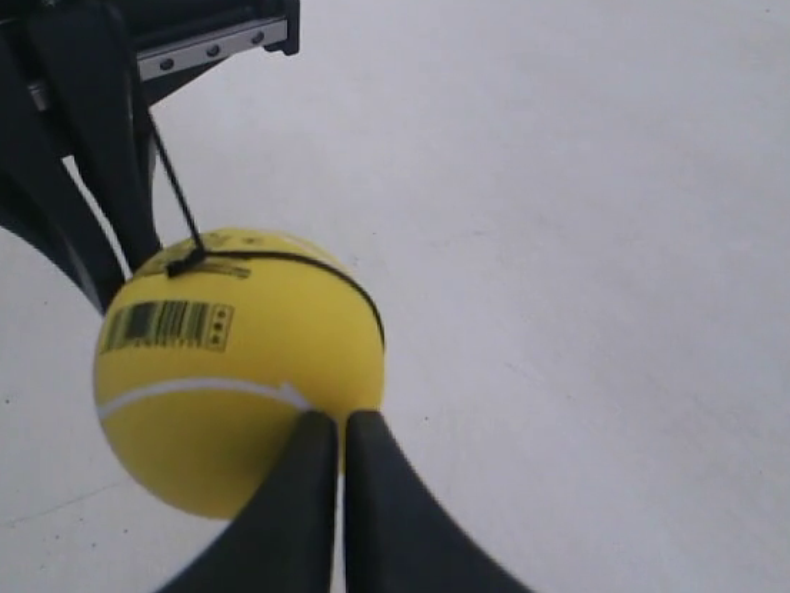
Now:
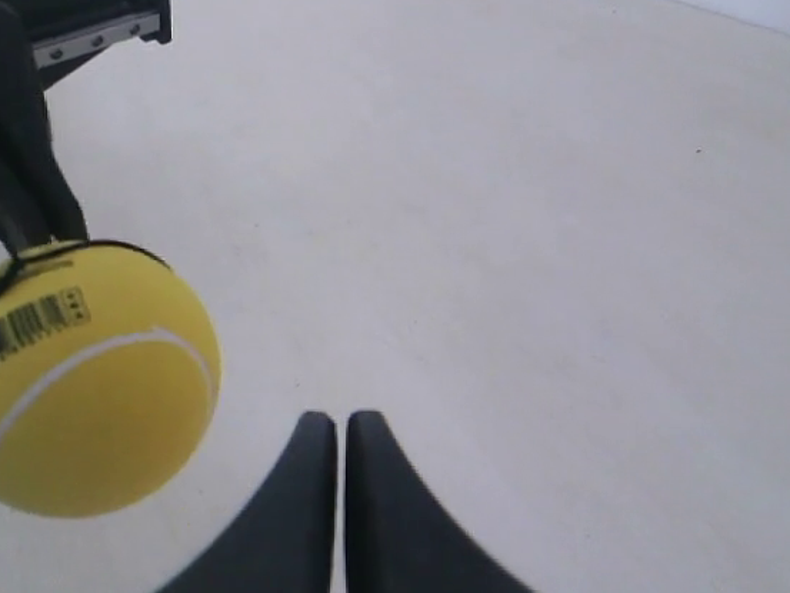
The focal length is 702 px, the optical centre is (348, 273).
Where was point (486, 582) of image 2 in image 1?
on the gripper
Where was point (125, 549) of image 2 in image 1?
hidden
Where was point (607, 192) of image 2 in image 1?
[771, 212]
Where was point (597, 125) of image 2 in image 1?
[752, 133]
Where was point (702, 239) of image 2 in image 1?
out of view
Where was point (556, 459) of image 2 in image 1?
[731, 532]
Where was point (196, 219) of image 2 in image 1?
[303, 223]
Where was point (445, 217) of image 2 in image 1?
[578, 233]
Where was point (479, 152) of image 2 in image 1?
[613, 160]
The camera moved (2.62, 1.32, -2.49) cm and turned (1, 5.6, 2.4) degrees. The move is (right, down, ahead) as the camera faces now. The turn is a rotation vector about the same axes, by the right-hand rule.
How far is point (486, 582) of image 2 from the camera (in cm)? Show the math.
Same point in image 1: it moves with the camera, so can't triangulate
Depth by eye ≈ 6.9 cm
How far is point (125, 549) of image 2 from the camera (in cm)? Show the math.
Same point in image 1: hidden, so can't triangulate
Depth by eye ≈ 26.1 cm
